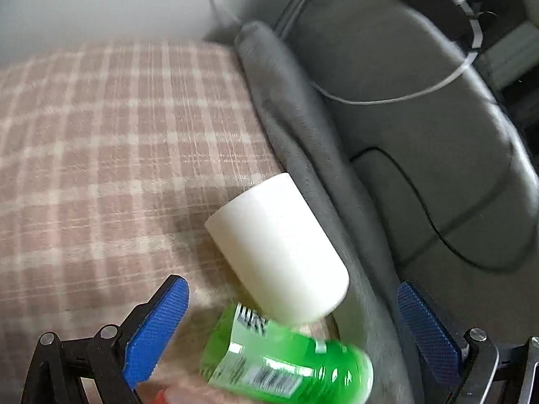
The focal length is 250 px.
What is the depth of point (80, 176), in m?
0.16
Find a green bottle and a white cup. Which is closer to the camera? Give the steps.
Green bottle: pixel (253, 357), depth ≈ 12.4 cm
White cup: pixel (267, 232), depth ≈ 15.2 cm
Depths: 12.4 < 15.2
Answer: green bottle
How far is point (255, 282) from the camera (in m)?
0.16
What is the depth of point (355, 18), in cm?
21.2
